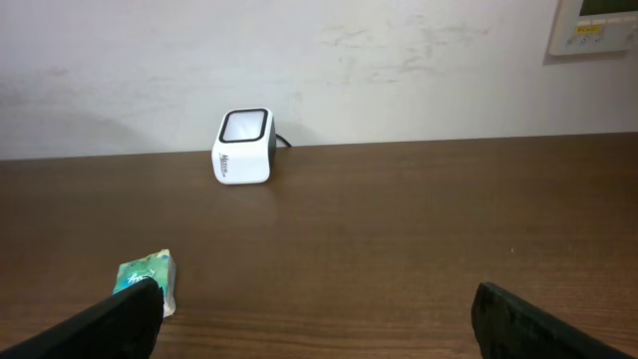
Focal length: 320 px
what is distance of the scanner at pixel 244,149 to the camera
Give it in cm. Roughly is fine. ~49 cm
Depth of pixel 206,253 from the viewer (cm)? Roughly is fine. ~38 cm
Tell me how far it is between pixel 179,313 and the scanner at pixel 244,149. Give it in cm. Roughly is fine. ~26 cm
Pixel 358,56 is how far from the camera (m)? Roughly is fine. ~0.54 m
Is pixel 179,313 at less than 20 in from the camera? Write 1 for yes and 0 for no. 1
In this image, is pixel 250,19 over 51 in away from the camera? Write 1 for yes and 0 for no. 0
